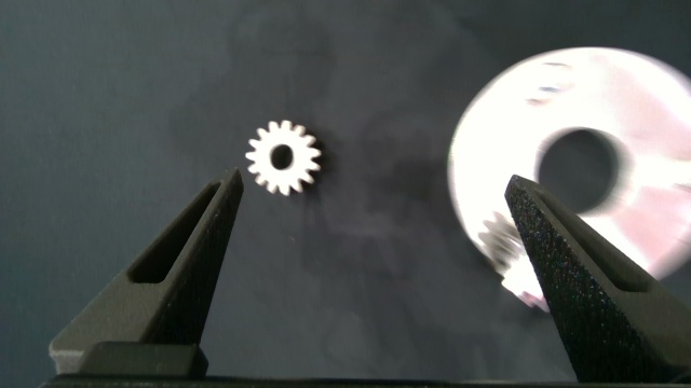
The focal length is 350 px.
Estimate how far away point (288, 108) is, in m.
0.219
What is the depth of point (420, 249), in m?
0.214
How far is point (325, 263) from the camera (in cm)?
22.3
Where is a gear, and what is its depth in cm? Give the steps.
Location: (284, 135)
Edge pixels: (265, 183), (304, 128)
Apparent span = sqrt((304 - 265)^2 + (183 - 128)^2) = 67 px
Real span ≈ 3.8 cm
Distance from the camera = focal length * real span / apparent span = 350 * 3.8 / 67 = 19.9 cm
